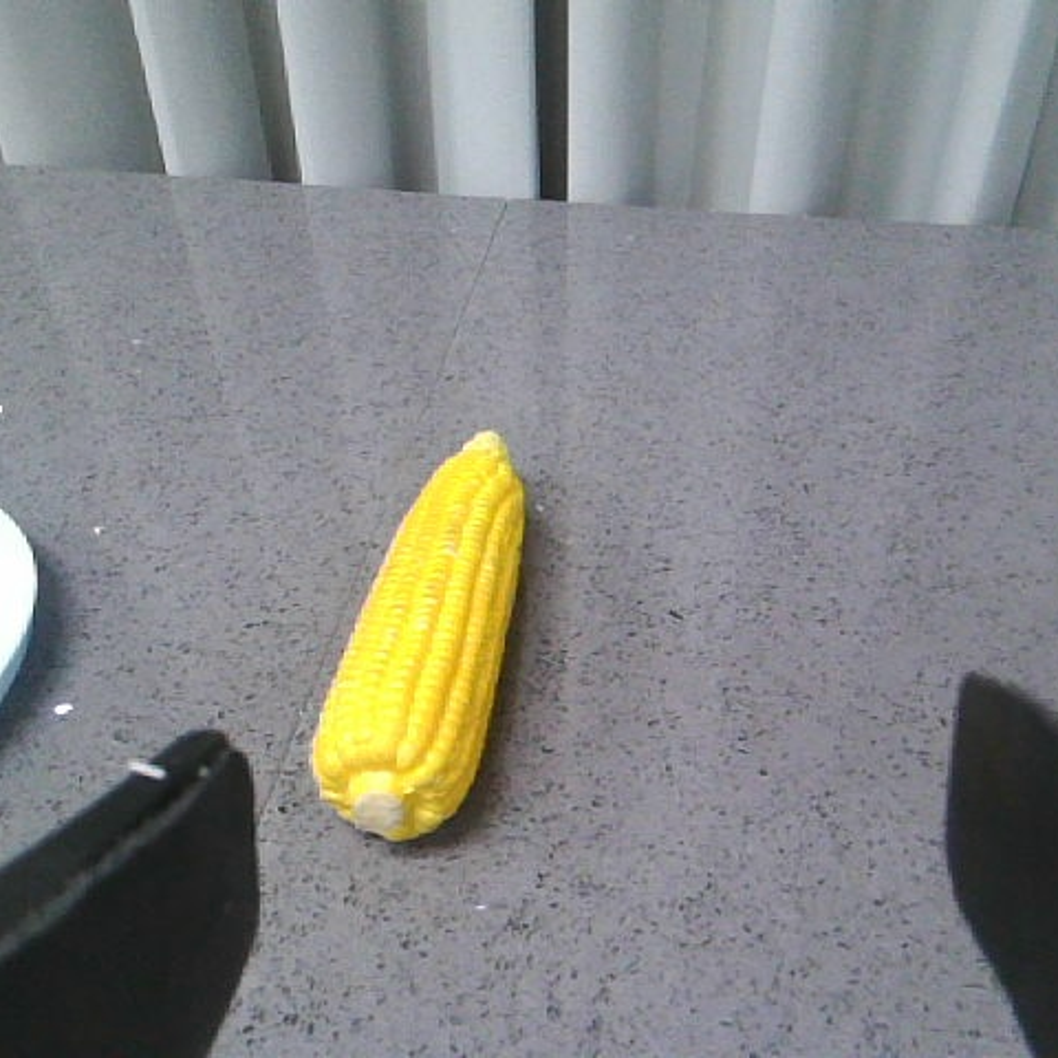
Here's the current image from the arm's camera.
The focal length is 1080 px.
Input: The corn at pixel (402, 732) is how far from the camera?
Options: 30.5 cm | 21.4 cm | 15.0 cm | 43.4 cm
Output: 30.5 cm
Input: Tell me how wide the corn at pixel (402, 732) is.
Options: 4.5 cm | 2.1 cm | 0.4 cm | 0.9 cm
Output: 4.5 cm
